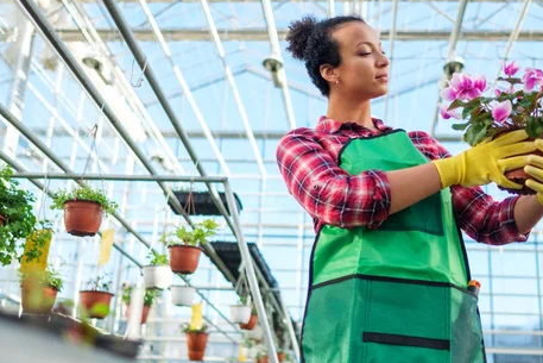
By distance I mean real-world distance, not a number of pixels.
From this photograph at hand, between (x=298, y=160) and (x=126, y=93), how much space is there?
9.90 metres

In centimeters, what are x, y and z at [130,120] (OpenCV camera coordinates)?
(-251, -108, 1332)

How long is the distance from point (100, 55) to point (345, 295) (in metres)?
8.73

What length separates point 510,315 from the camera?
14.7 m

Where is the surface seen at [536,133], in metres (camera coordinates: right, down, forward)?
(0.48, -0.09, 1.34)

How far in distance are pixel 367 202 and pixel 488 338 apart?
1468 cm

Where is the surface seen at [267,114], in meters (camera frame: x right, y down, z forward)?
(-0.07, -1.34, 14.96)

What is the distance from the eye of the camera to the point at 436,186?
4.05 feet

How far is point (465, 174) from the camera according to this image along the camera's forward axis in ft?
4.16

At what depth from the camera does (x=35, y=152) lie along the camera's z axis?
9979 millimetres

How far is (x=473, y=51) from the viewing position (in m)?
12.2

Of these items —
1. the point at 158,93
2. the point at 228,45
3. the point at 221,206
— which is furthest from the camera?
the point at 228,45

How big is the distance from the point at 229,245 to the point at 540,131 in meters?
8.01

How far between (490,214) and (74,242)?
37.3 ft

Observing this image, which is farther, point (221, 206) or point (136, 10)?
point (136, 10)

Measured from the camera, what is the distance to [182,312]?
14822mm

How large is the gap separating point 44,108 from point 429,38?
565 cm

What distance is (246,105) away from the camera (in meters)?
14.5

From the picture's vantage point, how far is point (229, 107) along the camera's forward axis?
48.6 ft

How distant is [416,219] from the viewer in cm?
128

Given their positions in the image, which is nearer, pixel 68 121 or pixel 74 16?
pixel 74 16

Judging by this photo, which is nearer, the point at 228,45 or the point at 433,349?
the point at 433,349

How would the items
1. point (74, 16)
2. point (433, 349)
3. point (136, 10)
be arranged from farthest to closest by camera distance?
point (136, 10) → point (74, 16) → point (433, 349)
